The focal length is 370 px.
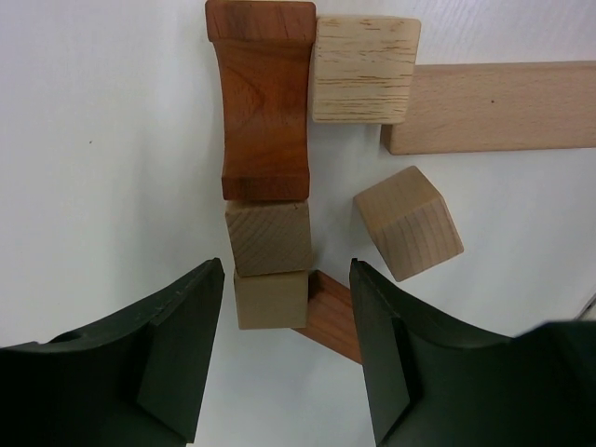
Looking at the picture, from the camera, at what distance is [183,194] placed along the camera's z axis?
15.5 cm

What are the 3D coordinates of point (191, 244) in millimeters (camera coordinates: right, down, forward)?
(-51, 9, 168)

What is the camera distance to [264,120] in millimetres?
126

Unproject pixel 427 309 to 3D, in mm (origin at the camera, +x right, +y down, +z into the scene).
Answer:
(32, 21, 91)

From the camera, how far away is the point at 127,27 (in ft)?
0.399

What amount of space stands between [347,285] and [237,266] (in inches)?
2.72

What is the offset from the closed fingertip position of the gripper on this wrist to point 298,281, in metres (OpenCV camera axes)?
(0.006, 0.005, -0.003)

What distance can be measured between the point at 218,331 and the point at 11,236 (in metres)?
0.106

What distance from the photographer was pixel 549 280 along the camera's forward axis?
0.196 m

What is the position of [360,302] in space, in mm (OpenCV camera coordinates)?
(20, 27, 124)

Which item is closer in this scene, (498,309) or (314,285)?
(314,285)

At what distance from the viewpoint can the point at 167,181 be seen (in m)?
0.151

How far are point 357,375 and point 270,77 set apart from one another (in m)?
0.185

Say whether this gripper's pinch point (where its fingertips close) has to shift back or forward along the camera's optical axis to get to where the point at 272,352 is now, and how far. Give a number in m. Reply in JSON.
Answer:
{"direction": "forward", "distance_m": 0.061}

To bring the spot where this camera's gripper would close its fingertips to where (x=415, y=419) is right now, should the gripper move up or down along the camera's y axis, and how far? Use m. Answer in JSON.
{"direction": "down", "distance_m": 0.019}

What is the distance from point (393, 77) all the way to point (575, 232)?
14.0 cm

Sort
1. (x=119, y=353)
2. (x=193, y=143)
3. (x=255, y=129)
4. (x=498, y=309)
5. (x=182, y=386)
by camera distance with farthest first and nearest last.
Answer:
(x=498, y=309) > (x=193, y=143) > (x=255, y=129) > (x=182, y=386) > (x=119, y=353)

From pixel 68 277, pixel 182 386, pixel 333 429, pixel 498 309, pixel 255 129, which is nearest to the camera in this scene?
pixel 182 386

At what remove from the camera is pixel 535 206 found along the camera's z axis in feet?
0.559

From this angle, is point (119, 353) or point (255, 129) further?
point (255, 129)

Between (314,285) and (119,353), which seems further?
(314,285)

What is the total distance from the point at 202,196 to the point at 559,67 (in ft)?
0.466

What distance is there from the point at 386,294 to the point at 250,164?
6.0cm

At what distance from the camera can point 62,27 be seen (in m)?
0.120

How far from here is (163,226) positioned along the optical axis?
0.162 metres

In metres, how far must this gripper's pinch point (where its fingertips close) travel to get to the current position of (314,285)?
0.030

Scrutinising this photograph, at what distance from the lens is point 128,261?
0.560 ft
